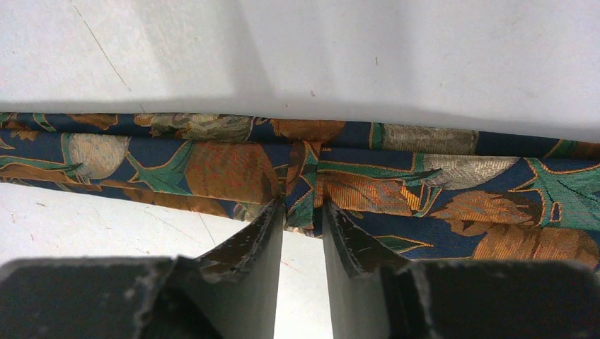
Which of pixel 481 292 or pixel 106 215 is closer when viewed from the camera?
pixel 481 292

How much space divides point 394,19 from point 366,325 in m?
0.11

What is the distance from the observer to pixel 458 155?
0.12 metres

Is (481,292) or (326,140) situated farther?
(326,140)

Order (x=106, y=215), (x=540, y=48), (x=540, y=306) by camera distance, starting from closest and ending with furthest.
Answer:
(x=540, y=306) → (x=540, y=48) → (x=106, y=215)

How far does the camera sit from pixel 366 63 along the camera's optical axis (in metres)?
0.13

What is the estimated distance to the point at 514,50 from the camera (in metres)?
0.12

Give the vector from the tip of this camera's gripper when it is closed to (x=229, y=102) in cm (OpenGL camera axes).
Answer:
(-3.5, 5.1, -0.1)

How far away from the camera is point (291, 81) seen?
5.48 inches

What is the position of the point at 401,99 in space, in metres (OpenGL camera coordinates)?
(0.043, 0.030, -0.131)

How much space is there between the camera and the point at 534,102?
120 mm

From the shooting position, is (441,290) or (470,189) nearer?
(441,290)

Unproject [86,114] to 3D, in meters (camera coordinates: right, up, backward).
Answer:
(-0.120, 0.031, -0.167)

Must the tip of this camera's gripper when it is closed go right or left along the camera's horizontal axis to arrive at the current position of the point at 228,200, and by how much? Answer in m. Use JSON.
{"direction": "left", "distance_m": 0.038}

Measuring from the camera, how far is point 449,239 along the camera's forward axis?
13.9 cm

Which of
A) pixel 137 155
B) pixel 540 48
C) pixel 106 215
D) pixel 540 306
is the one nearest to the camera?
pixel 540 306

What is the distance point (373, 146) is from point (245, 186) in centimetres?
6.3

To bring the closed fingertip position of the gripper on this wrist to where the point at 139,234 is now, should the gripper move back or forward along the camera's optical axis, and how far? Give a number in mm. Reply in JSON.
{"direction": "forward", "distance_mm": 52}

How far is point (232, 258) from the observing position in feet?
0.26

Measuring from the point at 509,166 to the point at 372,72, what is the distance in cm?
6.7

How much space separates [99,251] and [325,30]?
21.5cm

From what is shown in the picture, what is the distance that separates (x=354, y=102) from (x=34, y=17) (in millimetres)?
171

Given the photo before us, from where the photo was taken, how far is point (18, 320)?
0.100 feet

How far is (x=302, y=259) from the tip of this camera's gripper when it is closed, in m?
0.04

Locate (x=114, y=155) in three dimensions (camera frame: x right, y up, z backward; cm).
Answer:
(-10.0, 0.8, -16.2)

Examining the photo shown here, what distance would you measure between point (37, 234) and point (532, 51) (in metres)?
0.32

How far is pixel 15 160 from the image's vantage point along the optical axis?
17.9 cm
